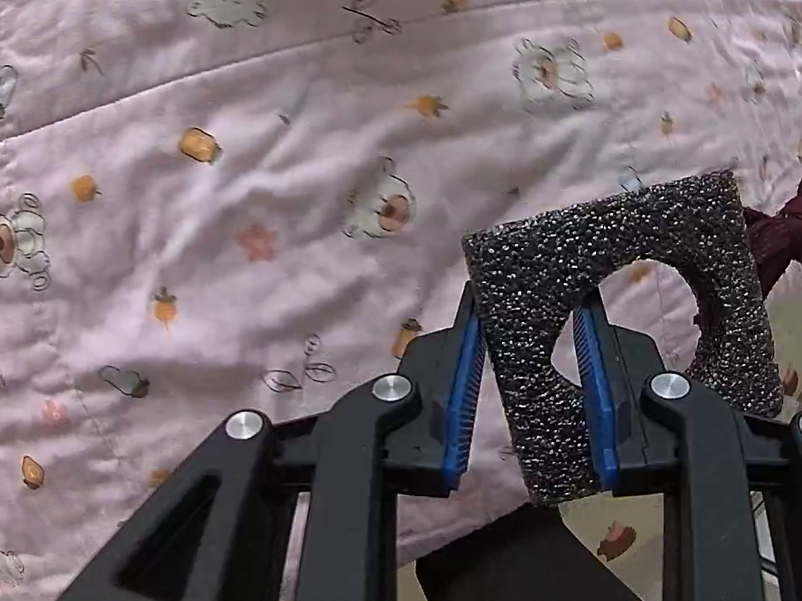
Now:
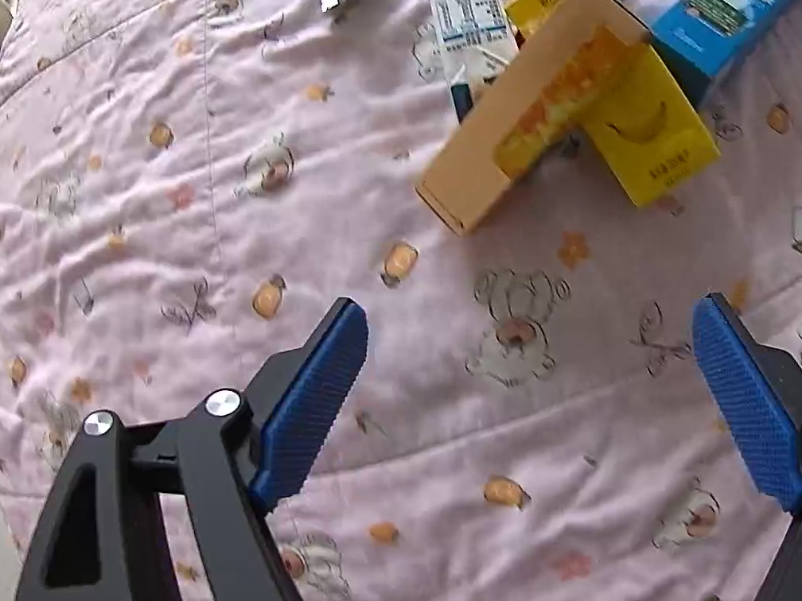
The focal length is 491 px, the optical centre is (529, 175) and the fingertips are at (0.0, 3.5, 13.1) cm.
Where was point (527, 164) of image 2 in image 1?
out of view
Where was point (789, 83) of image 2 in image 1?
out of view
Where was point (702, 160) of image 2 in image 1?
out of view
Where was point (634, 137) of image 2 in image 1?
out of view
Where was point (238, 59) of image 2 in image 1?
out of view
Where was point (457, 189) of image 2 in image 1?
out of view
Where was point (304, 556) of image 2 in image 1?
[14, 229]
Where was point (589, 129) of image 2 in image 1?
out of view
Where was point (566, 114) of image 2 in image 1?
out of view
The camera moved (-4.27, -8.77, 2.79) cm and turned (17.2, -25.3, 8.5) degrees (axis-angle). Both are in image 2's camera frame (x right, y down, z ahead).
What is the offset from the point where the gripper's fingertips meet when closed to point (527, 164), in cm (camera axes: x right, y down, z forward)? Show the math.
In image 1: out of view, so can't triangulate
Depth ≈ 20.6 cm
Right of the camera = (x − centre x) × depth ÷ focal length = (527 − 529) × 20.6 ÷ 491 = -0.1 cm
Down from the camera = (y − centre y) × depth ÷ focal length = (164 − 175) × 20.6 ÷ 491 = -0.5 cm
Offset = (right, down, depth) − fingertips = (-0.1, -0.5, 20.6) − (0.0, 3.5, 13.1) = (-0.1, -4.0, 7.5) cm
Is that point where the fingertips would close? no
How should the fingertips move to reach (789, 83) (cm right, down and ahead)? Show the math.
In image 1: out of view, so can't triangulate
Depth ≈ 29.7 cm
Right of the camera ≈ 17.8 cm
Down from the camera ≈ -6.3 cm
Offset = (right, down, depth) − fingertips = (17.8, -6.3, 29.7) − (0.0, 3.5, 13.1) = (17.8, -9.8, 16.6) cm
Is that point where the fingertips would close? no
